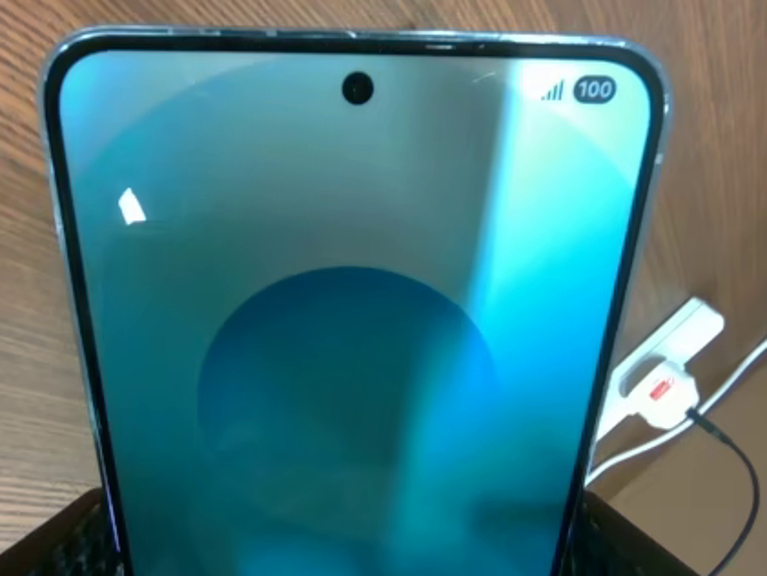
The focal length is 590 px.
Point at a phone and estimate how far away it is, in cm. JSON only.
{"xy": [354, 195], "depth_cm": 7.1}
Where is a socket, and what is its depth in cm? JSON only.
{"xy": [695, 323], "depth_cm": 48.3}
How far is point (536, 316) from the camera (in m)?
0.08
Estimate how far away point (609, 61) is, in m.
0.07
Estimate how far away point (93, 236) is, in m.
0.07
